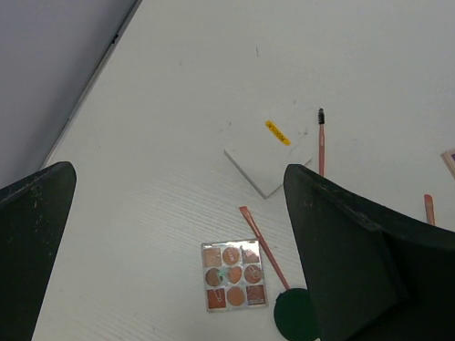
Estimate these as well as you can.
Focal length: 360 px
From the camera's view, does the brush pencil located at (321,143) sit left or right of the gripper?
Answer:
right
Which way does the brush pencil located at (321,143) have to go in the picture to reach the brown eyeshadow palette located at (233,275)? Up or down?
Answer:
down
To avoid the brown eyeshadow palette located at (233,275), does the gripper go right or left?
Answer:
left
